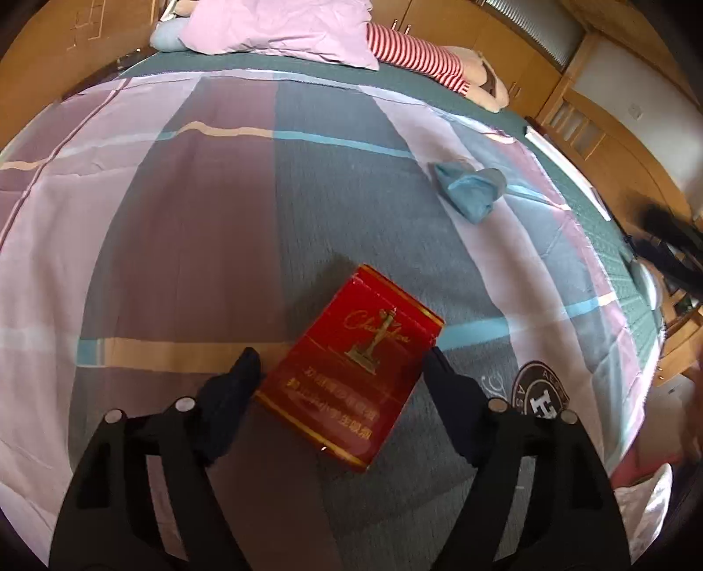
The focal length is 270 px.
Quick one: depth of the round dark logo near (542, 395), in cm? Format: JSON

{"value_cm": 15.0}

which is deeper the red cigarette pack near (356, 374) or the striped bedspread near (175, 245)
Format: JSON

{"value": "striped bedspread"}

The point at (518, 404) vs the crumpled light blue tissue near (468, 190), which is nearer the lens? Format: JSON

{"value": "point at (518, 404)"}

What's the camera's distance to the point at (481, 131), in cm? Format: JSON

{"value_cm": 45.7}

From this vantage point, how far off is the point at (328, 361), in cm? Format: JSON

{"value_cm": 10.7}

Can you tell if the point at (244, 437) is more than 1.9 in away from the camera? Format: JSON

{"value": true}

